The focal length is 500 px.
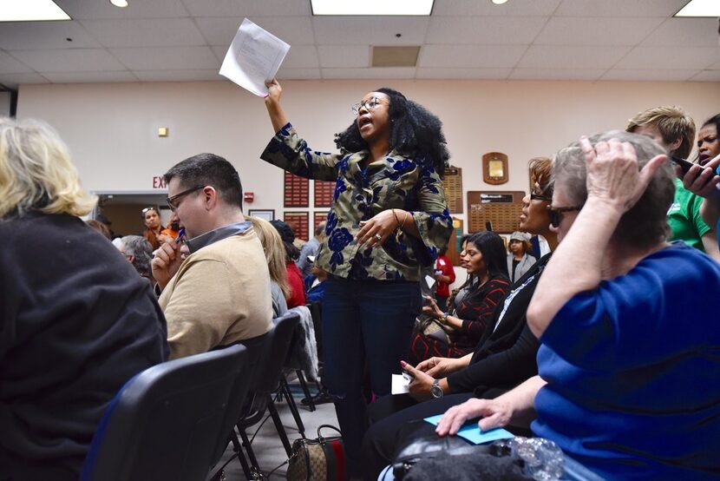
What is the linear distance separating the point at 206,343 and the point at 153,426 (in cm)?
57

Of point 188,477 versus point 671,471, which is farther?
point 188,477

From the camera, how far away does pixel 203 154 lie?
1837 mm

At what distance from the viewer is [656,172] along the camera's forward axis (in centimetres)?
84

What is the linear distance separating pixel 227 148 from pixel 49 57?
7.04ft

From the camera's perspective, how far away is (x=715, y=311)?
0.76 metres

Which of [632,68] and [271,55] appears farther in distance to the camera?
[632,68]

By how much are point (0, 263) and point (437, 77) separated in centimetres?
599

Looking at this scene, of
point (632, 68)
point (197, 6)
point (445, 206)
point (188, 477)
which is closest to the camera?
point (188, 477)

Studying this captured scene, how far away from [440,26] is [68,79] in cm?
462

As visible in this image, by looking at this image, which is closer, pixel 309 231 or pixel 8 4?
pixel 8 4

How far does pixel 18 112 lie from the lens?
644 centimetres

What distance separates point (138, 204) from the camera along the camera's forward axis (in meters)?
6.82

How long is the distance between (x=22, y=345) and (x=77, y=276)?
0.46ft

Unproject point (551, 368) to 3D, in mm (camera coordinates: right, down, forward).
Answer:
(348, 233, 918)

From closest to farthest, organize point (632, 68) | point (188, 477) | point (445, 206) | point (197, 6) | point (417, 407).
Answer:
point (188, 477) < point (417, 407) < point (445, 206) < point (197, 6) < point (632, 68)

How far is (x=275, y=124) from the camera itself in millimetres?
2016

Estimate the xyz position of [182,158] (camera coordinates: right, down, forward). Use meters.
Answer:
(-2.17, -1.00, 6.19)

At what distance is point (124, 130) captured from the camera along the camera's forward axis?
6.38 metres

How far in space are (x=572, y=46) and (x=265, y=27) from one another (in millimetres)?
3239

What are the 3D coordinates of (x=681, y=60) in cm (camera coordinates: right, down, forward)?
(363, -204, 571)

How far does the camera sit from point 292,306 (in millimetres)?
3385

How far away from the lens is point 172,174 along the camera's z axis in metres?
1.81
